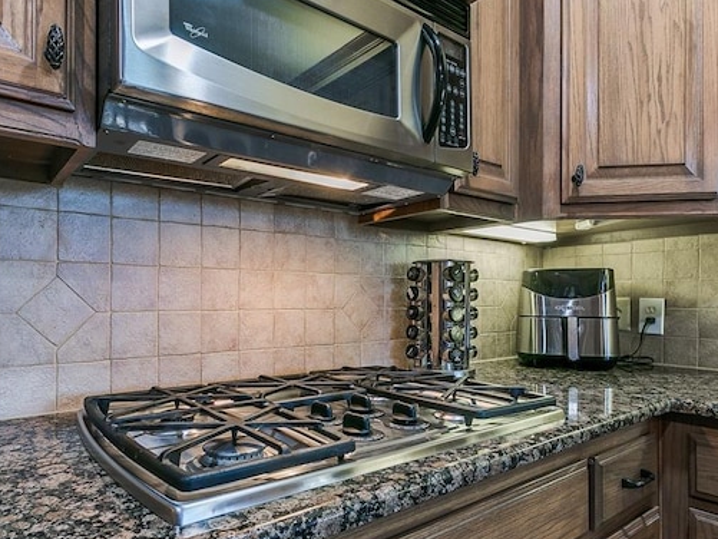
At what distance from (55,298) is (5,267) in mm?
97

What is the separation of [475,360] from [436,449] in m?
1.05

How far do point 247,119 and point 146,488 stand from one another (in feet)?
1.77

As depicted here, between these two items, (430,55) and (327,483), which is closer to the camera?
(327,483)

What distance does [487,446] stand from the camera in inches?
29.9

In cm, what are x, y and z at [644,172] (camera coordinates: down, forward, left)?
(-24, 137, -72)

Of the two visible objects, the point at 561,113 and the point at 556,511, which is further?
the point at 561,113

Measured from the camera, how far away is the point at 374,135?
0.98m

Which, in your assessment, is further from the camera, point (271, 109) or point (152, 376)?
point (152, 376)

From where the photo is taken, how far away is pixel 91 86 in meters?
0.71

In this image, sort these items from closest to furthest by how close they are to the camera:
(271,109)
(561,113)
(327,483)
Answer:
1. (327,483)
2. (271,109)
3. (561,113)

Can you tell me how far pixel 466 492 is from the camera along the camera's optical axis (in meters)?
0.73

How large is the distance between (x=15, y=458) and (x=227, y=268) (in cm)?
58

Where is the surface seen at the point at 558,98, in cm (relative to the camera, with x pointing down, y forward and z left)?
(-44, 140, -51)

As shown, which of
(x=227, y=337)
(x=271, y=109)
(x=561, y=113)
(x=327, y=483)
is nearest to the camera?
(x=327, y=483)

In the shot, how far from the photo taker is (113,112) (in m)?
0.71

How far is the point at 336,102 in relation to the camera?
0.93 m

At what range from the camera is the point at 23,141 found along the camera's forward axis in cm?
68

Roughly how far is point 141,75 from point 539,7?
1119 millimetres

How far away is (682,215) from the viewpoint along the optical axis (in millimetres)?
1355

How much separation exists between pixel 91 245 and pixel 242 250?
33 cm

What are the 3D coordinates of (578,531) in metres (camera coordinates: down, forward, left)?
(0.46, 0.93, -0.38)

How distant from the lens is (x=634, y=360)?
5.71ft
